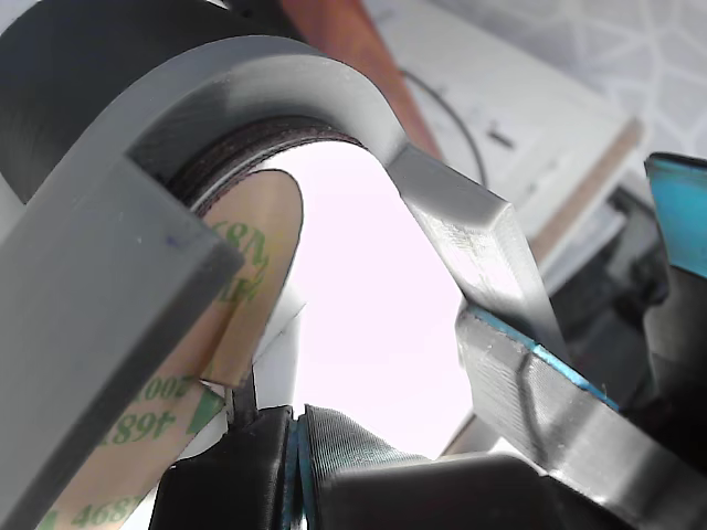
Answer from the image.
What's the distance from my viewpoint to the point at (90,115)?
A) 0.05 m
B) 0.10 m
B) 0.10 m
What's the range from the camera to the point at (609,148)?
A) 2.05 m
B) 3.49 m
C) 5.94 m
A) 2.05 m
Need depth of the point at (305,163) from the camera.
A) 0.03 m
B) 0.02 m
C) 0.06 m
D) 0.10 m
D) 0.10 m
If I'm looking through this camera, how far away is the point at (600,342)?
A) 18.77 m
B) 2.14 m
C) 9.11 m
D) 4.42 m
B) 2.14 m
